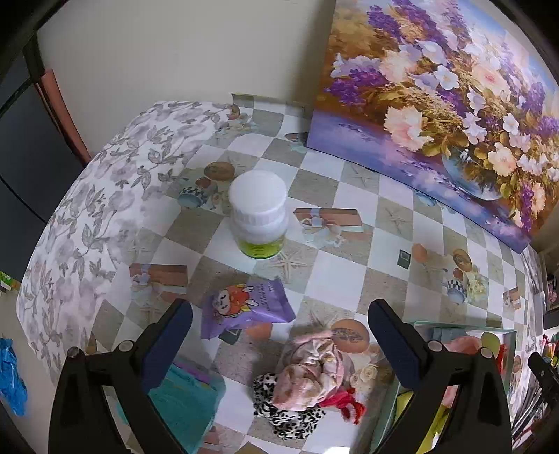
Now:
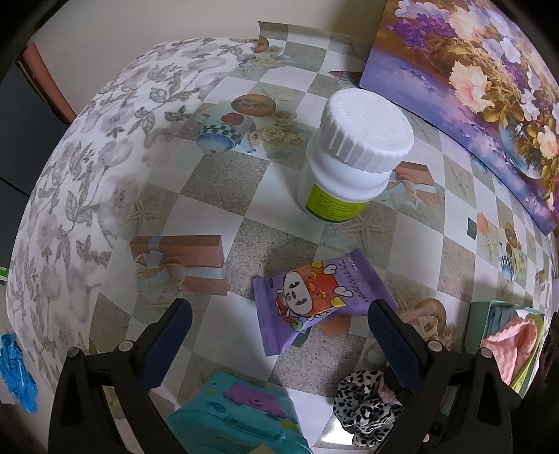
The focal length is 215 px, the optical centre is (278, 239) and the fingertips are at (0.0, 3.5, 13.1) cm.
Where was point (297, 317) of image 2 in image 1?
[220, 316]
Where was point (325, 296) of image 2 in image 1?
[238, 304]
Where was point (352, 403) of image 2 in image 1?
[259, 397]
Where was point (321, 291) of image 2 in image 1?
[237, 301]
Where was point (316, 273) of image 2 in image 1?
[237, 291]
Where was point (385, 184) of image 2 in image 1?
[277, 231]
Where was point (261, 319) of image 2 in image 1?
[202, 319]
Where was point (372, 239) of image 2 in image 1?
[292, 271]
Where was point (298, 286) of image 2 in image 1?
[224, 298]
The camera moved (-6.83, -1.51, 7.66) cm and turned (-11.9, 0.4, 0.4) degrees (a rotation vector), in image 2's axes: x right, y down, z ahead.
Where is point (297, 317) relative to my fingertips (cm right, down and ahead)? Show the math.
Same point in image 1: (220, 316)
Lens distortion: too large to triangulate
Depth ≈ 12.5 cm
Right of the camera ≈ 1.1 cm
Down from the camera ≈ 4.8 cm
From the fingertips = (right, down, depth) - fingertips = (1.1, 4.8, 12.5) - (0.0, 3.5, 13.1) = (1.1, 1.3, -0.6) cm
Between the fingers? maybe
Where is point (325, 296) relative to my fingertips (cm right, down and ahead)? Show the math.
Same point in image 1: (238, 304)
Lens distortion: small
Corrected for the turn = (238, 304) rotated by (11.9, -0.4, -0.4) degrees = (238, 258)
Shift in x = 238 - 325 = -87 px
Pixels from centre = 238 - 278 = -40 px
Depth = (focal length * move right - pixels from centre * move ahead) / shift = (215 * (-6.83) - (-40) * 7.66) / (-87) = (-1468.45 - (-306.4)) / (-87) = -1162.05 / (-87) = 13.4 cm
Right of the camera = (x - centre x) * depth / focal length = (325 - 278) * 13.4 / 215 = 2.9 cm
Down from the camera = (y - centre y) * depth / focal length = (296 - 239) * 13.4 / 215 = 3.6 cm
From the fingertips = (right, down, depth) - fingertips = (2.9, 3.6, 13.4) - (0.0, 3.5, 13.1) = (2.9, 0.1, 0.3) cm
Between the fingers? maybe
